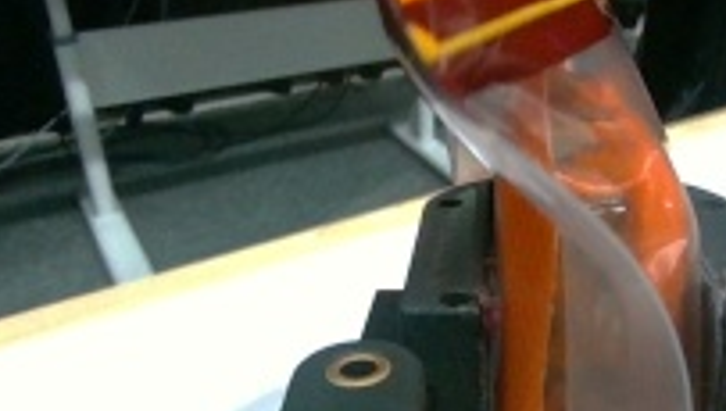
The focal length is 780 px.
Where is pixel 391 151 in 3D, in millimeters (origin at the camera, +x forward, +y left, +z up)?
(1972, -79, 134)

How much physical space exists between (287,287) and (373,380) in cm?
31.1

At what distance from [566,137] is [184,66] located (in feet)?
5.555

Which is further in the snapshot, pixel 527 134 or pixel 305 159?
pixel 305 159

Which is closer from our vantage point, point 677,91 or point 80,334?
point 80,334

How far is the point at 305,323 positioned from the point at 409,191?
4.724ft

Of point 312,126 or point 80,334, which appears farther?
point 312,126

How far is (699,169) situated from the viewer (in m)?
0.471

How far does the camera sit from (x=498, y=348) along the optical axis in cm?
8.2

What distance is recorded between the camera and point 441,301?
0.266ft

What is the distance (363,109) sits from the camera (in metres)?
2.228

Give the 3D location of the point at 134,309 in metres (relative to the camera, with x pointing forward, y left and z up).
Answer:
(0.374, 0.102, -0.048)

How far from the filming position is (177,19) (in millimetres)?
1781

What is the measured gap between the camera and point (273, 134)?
208.9 cm

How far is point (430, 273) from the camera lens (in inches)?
3.38

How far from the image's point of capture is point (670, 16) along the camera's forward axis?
1465 millimetres
